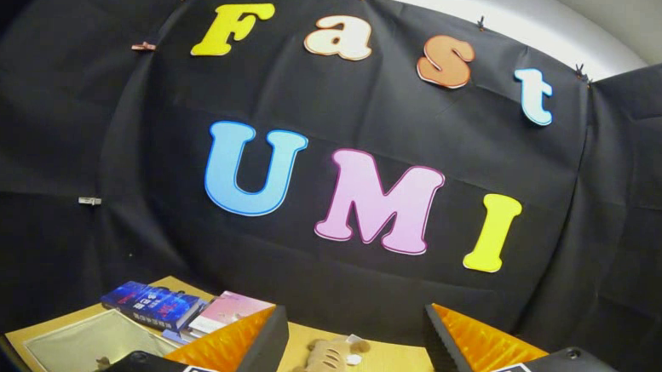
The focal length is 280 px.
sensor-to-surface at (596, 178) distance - 70.0 cm
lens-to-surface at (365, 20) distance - 87.9 cm
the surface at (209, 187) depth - 91.4 cm
